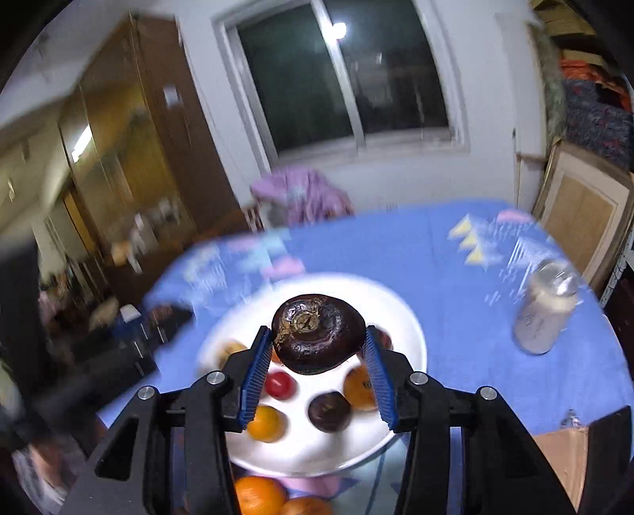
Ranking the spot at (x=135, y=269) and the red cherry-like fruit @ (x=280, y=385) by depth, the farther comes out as the spot at (x=135, y=269).
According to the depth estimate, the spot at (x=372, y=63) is 92.6 centimeters from the camera.
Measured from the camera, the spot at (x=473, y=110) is 83.9 centimeters away.
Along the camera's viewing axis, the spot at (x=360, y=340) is 11.5 centimeters out.
